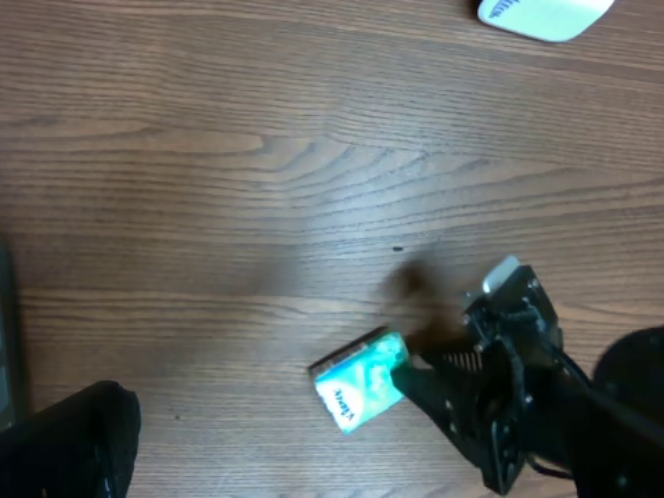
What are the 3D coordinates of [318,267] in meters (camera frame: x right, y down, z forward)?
(-0.010, 0.015, 0.359)

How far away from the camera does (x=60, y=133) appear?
328 millimetres

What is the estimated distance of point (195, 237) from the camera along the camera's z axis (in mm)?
345

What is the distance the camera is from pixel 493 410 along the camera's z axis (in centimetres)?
26.2

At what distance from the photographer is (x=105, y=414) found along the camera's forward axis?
8.9cm

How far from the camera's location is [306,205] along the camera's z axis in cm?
35.5

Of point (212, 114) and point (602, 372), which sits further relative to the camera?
point (212, 114)

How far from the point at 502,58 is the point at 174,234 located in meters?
0.303

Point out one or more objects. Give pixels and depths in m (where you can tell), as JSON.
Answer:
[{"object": "scanner", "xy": [545, 14]}, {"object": "packet", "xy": [358, 388], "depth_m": 0.339}]

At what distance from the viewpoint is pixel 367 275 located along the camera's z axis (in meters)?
0.365

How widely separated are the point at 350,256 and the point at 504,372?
14.8 cm

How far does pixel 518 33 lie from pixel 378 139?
0.501ft

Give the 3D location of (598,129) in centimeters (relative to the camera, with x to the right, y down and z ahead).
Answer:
(23.7, -10.6, 38.9)

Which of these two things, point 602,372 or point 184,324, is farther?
point 184,324

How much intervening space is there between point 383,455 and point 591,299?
0.231 m

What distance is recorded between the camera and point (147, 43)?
13.10 inches

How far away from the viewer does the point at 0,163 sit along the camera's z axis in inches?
12.73

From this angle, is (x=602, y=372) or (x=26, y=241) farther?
(x=26, y=241)
